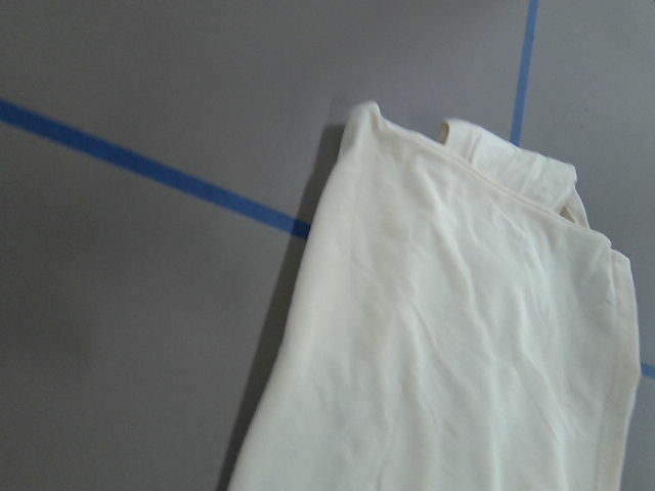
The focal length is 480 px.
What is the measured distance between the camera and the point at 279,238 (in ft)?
0.833

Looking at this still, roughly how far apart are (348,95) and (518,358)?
202 millimetres

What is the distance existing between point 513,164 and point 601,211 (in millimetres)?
109

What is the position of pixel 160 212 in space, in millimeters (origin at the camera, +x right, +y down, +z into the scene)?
(-80, -17, 227)

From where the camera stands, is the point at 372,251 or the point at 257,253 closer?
the point at 257,253

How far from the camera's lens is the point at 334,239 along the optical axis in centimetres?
25.6

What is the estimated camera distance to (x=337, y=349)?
0.251 m

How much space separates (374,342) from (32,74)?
0.211 metres

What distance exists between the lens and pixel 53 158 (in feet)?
0.691

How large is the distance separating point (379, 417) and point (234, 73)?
0.668ft

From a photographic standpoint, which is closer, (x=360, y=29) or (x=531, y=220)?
(x=360, y=29)

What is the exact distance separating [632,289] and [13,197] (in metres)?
0.412

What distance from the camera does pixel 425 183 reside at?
0.967 ft

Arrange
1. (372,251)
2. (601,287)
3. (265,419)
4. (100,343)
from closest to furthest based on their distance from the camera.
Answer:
(100,343) < (265,419) < (372,251) < (601,287)

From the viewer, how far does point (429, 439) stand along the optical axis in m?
0.269

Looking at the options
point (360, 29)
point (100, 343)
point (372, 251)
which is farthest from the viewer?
point (360, 29)

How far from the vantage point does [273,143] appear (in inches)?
10.33

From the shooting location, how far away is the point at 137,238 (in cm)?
22.1

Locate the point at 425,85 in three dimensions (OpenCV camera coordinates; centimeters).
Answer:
(6.6, -11.1, 32.4)

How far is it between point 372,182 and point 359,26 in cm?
10.9

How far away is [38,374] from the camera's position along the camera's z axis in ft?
0.640

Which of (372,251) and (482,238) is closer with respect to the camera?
(372,251)

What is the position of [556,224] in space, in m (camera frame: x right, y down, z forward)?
(0.167, -0.017, 0.349)
